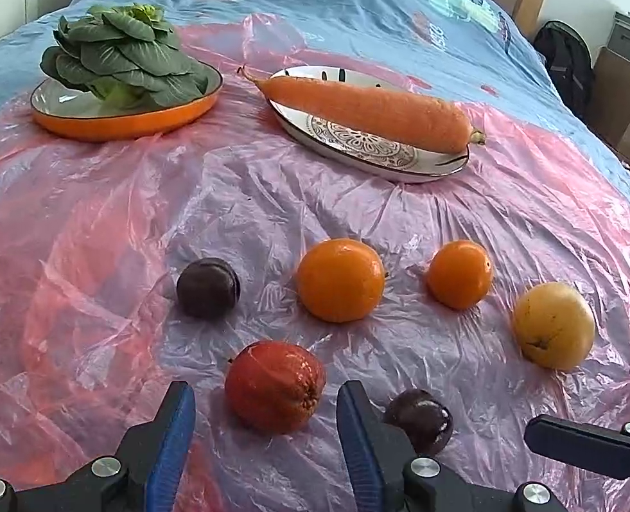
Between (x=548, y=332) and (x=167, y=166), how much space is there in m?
0.241

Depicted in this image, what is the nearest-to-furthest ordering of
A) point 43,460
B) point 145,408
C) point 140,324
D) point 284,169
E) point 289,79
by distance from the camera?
point 43,460
point 145,408
point 140,324
point 284,169
point 289,79

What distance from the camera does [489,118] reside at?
445 mm

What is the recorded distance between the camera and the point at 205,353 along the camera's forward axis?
149mm

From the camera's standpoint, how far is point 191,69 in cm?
31.4

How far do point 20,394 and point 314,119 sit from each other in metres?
0.284

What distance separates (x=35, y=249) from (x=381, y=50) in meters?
0.667

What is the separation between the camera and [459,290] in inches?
8.03

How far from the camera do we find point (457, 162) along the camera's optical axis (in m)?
0.322

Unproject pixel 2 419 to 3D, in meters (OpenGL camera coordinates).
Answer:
(-0.104, -0.054, -0.093)

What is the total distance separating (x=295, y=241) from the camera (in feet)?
0.690

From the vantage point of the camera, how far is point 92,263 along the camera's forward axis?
6.03 inches

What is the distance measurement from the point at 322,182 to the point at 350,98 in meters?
0.096

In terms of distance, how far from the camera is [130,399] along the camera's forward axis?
120 millimetres

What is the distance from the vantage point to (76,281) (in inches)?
5.63

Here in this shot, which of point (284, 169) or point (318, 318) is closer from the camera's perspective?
point (318, 318)

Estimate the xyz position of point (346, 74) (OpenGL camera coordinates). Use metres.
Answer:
(0.040, 0.202, -0.407)

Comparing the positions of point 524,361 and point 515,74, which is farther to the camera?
point 515,74

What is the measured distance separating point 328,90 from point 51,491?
1.010ft

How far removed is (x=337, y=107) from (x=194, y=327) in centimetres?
22.0

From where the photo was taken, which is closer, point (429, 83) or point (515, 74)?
point (429, 83)

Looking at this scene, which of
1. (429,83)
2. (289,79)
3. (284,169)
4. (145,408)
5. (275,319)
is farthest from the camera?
(429,83)

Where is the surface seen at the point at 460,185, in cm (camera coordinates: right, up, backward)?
(12.3, 6.0, -31.2)
